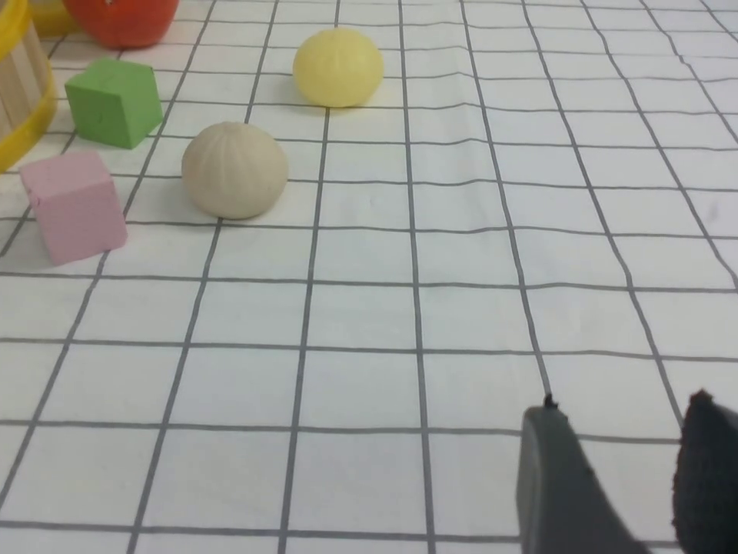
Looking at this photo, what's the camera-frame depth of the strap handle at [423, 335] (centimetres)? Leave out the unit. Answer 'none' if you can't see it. none
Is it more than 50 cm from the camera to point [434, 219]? No.
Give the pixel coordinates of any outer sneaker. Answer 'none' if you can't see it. none
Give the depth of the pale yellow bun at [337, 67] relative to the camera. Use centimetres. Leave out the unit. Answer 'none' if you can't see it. 41.0
